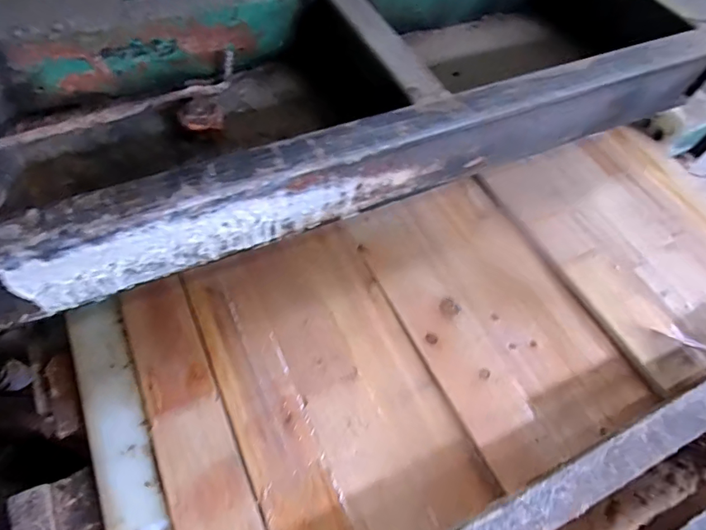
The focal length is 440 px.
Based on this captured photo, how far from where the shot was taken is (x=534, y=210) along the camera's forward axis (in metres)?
0.680

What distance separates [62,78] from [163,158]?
0.158 m

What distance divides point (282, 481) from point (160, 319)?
234 mm

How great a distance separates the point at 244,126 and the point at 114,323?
31.5cm

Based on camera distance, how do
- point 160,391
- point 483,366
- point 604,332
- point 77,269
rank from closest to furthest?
point 77,269 → point 160,391 → point 483,366 → point 604,332

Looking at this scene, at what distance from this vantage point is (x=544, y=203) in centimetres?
69.1

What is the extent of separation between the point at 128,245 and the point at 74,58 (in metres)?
0.299

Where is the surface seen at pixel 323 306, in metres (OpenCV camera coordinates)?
(-0.039, 0.052, 0.547)

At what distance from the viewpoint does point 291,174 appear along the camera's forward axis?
0.417 metres

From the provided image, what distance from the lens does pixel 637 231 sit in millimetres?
688

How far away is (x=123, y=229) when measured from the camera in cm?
36.7

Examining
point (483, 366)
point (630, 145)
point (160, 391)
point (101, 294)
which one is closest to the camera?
point (101, 294)

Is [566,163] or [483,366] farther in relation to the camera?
[566,163]

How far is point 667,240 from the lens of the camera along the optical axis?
68.9 centimetres

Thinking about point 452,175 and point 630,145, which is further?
point 630,145

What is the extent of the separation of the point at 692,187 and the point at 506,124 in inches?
17.45

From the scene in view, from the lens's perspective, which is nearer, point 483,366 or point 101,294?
point 101,294

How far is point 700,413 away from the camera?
1.626 ft

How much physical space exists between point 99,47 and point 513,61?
0.622 meters

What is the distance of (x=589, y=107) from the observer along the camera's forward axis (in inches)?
23.16

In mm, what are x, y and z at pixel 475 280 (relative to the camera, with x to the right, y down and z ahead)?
(162, 21, 598)

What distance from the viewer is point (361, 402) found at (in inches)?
19.27

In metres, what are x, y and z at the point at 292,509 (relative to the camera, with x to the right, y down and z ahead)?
(-0.061, 0.241, 0.428)
